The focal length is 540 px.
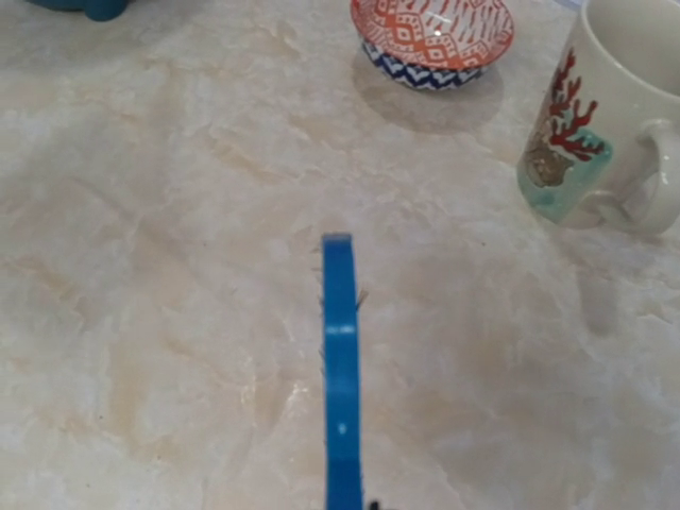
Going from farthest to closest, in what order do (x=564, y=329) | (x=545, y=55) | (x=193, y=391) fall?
(x=545, y=55) > (x=564, y=329) > (x=193, y=391)

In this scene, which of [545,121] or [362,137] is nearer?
[545,121]

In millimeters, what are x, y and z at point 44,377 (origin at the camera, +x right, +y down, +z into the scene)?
(-168, 71, 288)

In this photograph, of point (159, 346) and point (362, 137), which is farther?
point (362, 137)

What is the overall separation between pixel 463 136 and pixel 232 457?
0.266 metres

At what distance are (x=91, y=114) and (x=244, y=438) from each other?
0.858 ft

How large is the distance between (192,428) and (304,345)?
3.04 inches

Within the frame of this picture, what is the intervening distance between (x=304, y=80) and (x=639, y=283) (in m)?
0.281

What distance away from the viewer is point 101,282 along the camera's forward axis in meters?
0.317

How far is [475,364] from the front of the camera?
1.001 ft

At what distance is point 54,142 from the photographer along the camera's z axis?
14.32 inches

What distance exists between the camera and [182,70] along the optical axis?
0.400 m

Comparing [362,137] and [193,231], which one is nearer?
[193,231]

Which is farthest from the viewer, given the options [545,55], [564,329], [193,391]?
[545,55]

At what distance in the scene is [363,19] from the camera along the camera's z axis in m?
0.383

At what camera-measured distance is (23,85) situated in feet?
1.277

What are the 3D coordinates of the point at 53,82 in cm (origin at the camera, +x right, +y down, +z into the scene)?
(-22.4, -13.8, 39.2)

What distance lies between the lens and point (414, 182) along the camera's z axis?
36.1cm

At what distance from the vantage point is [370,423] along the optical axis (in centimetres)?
28.7

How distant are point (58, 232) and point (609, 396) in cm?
36.1

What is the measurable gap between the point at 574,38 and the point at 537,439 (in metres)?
0.220

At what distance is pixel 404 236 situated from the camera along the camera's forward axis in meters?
0.342

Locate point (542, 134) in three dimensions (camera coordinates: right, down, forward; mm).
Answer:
(127, -74, 314)
